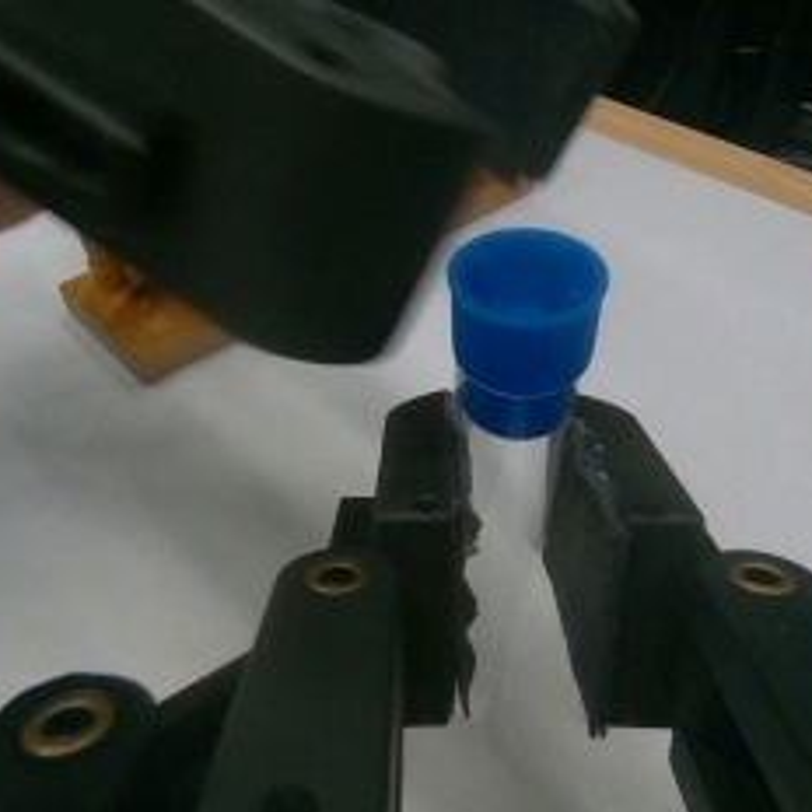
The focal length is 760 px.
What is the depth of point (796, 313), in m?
0.35
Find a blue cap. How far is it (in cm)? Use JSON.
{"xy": [526, 271], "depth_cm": 6.9}
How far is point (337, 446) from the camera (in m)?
0.28
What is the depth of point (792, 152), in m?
1.84
